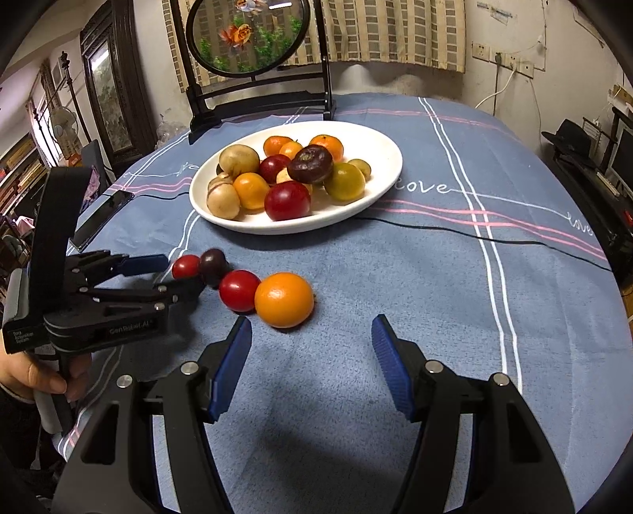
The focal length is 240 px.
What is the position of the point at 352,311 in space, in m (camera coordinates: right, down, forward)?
(0.027, 0.037, 0.164)

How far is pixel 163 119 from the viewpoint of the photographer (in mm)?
1235

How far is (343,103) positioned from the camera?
51.8cm

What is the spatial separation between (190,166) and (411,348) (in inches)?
15.78

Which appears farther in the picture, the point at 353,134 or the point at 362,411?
the point at 353,134

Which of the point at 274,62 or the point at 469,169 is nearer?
the point at 469,169

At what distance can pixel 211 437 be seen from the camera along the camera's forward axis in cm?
11.2

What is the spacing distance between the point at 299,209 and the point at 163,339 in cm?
16.0

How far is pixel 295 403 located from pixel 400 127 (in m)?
0.43

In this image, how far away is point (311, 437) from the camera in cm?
11.2

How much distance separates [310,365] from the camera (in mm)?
142

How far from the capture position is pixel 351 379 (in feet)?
0.43

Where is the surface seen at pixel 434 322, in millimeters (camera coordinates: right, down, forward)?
(83, 44, 148)

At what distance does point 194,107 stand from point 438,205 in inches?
23.76

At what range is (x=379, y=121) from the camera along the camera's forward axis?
15.48 inches

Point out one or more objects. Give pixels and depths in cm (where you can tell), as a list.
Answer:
- thin black cable (518, 242)
- plate (379, 189): 20.4 cm
- black stand (253, 98): 48.0 cm

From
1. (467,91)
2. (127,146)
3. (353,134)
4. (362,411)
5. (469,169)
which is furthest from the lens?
(127,146)

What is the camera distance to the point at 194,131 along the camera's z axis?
498 millimetres
